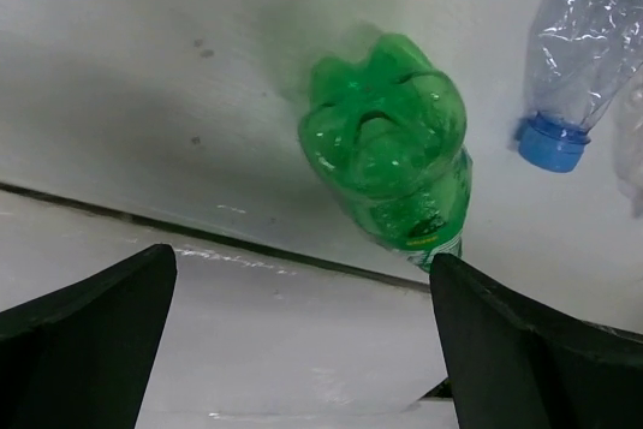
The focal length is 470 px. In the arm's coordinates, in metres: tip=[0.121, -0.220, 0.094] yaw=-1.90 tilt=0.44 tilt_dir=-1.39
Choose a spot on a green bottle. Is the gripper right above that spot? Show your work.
Green bottle: at (383, 125)
Going straight down, the gripper lands at: (235, 138)
Offset right in the image ≈ 0.039 m
Offset up in the image ≈ 0.029 m
Image right, in the arm's axes = (cos(yaw), sin(yaw)) = (cos(-1.90), sin(-1.90)) = (-0.323, -0.946)
Image up, in the arm's axes = (-sin(yaw), cos(yaw)) = (0.946, -0.323)
Move = offset right * image right + offset up * image up = 0.039 * (-0.323, -0.946) + 0.029 * (0.946, -0.323) = (0.015, -0.046) m
New position = tip + move = (0.121, -0.220) + (0.015, -0.046) = (0.136, -0.266) m
Length of the move = sqrt(0.015^2 + (-0.046)^2) = 0.048 m
Lined up (within 0.02 m)? 0.048 >= 0.02, so no
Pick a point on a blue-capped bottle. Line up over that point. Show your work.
Blue-capped bottle: at (611, 4)
Going straight down, the gripper lands at: (235, 138)
Offset right in the image ≈ 0.197 m
Offset up in the image ≈ 0.040 m
Image right, in the arm's axes = (cos(yaw), sin(yaw)) = (cos(-1.90), sin(-1.90)) = (-0.323, -0.946)
Image up, in the arm's axes = (-sin(yaw), cos(yaw)) = (0.946, -0.323)
Move = offset right * image right + offset up * image up = 0.197 * (-0.323, -0.946) + 0.040 * (0.946, -0.323) = (-0.026, -0.199) m
New position = tip + move = (0.121, -0.220) + (-0.026, -0.199) = (0.095, -0.419) m
Length of the move = sqrt((-0.026)^2 + (-0.199)^2) = 0.201 m
Lined up to begin with (within 0.02 m)? 0.201 >= 0.02, so no
